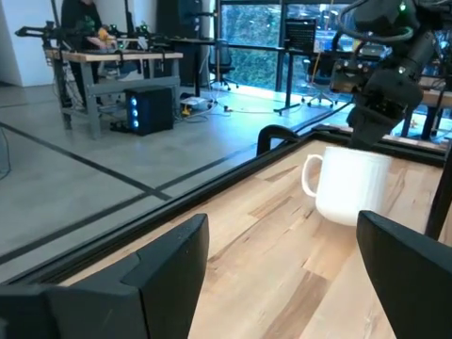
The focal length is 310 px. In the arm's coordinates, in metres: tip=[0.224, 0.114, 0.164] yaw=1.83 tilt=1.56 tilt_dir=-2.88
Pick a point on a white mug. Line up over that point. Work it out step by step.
White mug: at (351, 186)
Going straight down, the gripper lands: below the picture
Gap right in the picture ≈ 0.118 m
Gap up in the picture ≈ 0.256 m
Picture right, in the arm's axes = (cos(yaw), sin(yaw)) = (cos(1.83), sin(1.83)) = (-0.256, 0.967)
Picture up, in the arm's axes = (-sin(yaw), cos(yaw)) = (-0.967, -0.256)
Move = gap right · picture right + gap up · picture up = 0.118 · (-0.256, 0.967) + 0.256 · (-0.967, -0.256) = (-0.278, 0.049) m
Goal = tip + move = (0.224, 0.114) + (-0.278, 0.049) = (-0.054, 0.163) m
Distance to move = √((-0.278)² + 0.049²) = 0.282 m
Lined up before moving (within 0.02 m)? 0.282 ≥ 0.02, so no
